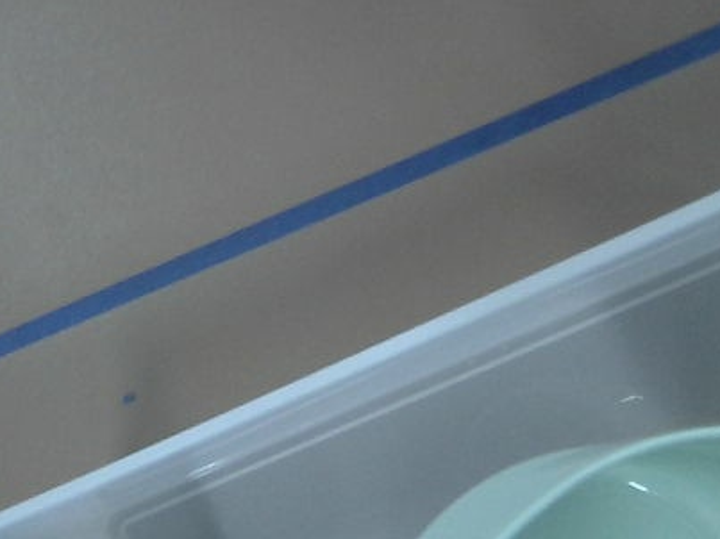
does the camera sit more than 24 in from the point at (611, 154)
Nope
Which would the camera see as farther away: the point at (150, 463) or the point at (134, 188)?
The point at (134, 188), I'd say.
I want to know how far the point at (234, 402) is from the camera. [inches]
It's roughly 13.3 in from the lens.
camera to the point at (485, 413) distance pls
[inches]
The point at (485, 413) sits about 12.5 in away.
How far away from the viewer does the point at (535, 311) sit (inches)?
I'd say 12.5 in.
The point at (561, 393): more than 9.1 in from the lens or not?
Yep
